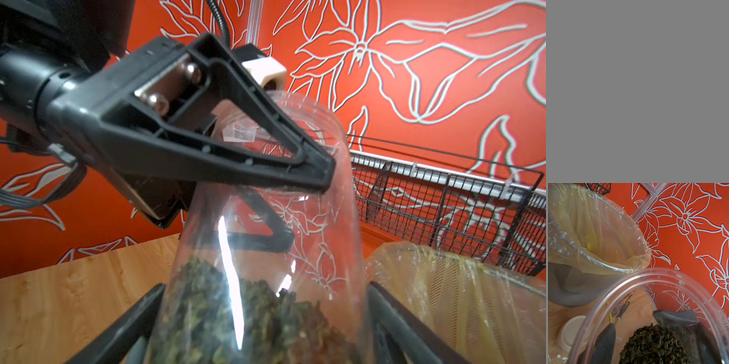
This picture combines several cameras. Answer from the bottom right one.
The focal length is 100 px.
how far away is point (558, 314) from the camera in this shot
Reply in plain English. 0.377 meters, roughly.
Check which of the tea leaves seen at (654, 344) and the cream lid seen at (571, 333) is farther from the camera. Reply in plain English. My answer is the cream lid.
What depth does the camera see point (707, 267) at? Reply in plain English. The camera is 0.521 meters from point (707, 267).
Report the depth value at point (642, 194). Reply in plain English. Estimated at 0.606 meters.
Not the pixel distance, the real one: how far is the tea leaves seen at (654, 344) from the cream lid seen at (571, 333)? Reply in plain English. 0.316 meters or so.
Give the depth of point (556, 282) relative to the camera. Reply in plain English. Maybe 0.388 meters.
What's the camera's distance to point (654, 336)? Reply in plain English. Looks like 0.080 meters.
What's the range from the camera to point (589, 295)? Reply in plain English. Looks like 0.411 meters.
